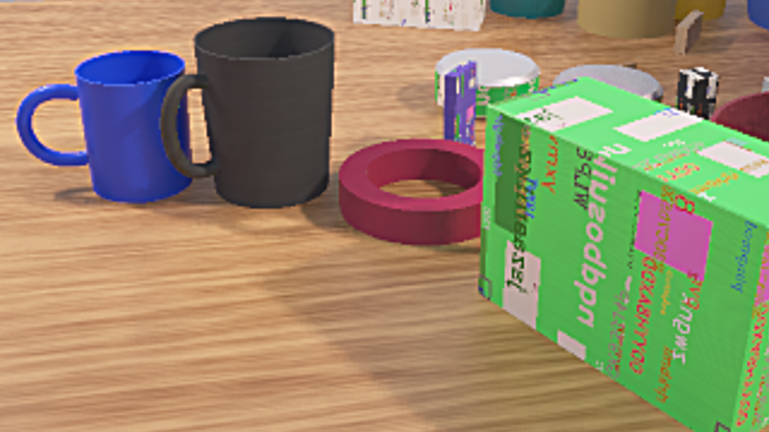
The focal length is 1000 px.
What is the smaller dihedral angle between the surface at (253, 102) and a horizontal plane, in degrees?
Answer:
86
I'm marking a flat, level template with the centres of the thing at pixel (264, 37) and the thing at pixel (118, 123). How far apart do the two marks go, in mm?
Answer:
89
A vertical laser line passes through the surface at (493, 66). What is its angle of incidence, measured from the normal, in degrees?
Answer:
0
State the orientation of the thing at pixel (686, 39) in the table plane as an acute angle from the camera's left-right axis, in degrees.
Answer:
60
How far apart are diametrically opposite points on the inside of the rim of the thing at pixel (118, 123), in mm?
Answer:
67
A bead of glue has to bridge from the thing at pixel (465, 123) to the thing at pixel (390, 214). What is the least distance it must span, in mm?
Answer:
7
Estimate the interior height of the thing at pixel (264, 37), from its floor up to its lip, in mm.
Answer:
101
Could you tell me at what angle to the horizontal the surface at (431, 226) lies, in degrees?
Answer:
90
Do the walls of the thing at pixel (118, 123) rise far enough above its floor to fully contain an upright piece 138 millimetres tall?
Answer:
No.
